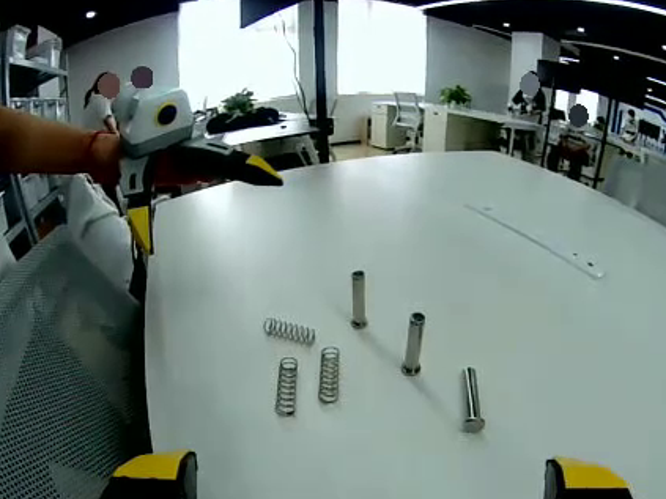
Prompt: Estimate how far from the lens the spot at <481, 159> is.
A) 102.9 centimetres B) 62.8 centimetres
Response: A

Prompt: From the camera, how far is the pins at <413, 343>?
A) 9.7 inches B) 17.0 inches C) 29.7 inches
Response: A

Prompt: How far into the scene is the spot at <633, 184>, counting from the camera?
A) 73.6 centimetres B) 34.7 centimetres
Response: A

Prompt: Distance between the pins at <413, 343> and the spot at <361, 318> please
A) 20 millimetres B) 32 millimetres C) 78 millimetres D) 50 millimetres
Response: C

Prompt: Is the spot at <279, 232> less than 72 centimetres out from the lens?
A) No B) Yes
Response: B

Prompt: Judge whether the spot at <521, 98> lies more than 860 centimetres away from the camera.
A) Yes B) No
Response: B

